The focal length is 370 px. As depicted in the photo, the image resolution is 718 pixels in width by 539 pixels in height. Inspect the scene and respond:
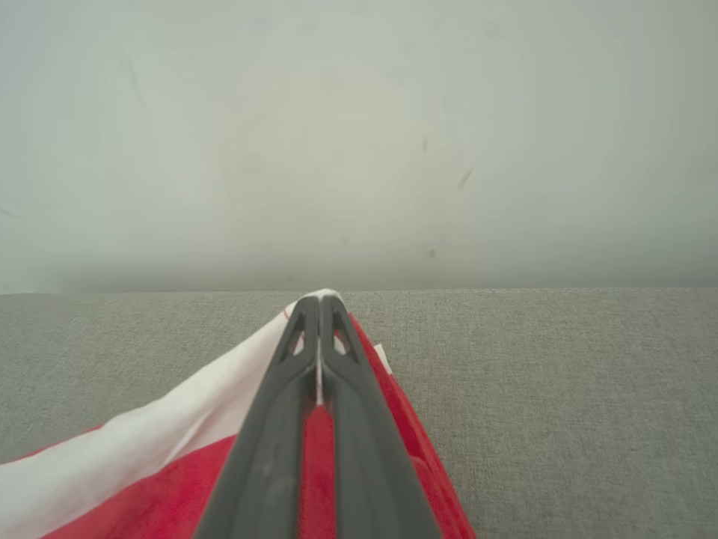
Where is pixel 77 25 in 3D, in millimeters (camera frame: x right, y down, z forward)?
(-215, -187, 253)

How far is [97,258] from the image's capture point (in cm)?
47.8

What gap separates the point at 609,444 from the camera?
6.43 inches

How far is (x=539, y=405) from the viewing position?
0.180 meters

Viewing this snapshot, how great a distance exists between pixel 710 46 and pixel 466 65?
139mm

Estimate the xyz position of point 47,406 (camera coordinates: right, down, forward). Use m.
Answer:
(-0.201, 0.089, 0.216)

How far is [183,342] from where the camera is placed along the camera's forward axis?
24.1 centimetres

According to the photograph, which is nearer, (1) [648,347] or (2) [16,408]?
(1) [648,347]

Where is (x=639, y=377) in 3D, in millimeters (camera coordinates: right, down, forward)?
(135, 52, 183)

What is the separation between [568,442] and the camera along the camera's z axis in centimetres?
16.6

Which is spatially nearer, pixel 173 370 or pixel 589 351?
pixel 589 351

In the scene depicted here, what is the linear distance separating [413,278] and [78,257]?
465 mm

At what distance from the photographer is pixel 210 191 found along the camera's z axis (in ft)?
1.174

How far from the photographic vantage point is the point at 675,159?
269 mm

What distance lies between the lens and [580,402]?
178 mm

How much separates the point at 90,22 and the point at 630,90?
0.383 metres

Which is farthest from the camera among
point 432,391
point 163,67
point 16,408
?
point 163,67

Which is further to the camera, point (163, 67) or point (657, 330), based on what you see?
point (163, 67)

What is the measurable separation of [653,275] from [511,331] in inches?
9.18

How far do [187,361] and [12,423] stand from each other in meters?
0.119

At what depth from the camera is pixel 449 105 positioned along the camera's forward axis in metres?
0.265

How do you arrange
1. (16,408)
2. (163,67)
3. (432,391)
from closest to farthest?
(432,391) → (16,408) → (163,67)

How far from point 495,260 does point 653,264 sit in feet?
0.442
